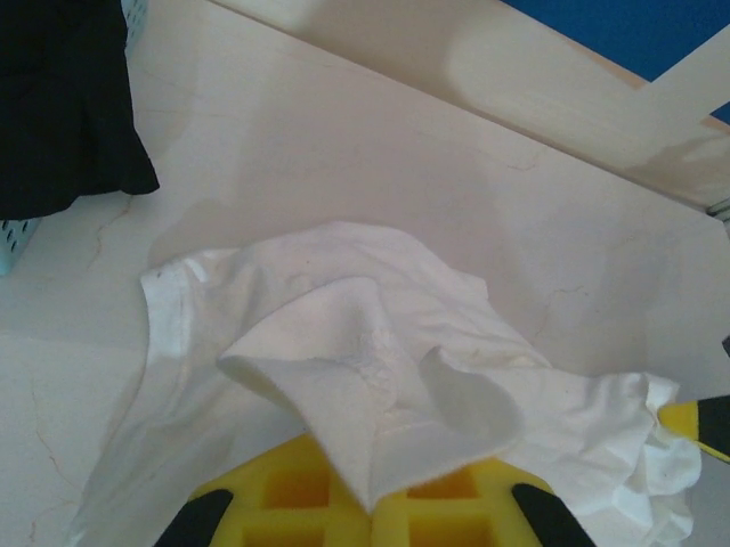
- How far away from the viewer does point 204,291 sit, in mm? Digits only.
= 340
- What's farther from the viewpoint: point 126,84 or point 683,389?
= point 683,389
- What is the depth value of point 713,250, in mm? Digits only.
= 740
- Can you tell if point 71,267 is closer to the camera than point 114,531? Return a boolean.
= false
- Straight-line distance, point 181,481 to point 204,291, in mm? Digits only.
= 132
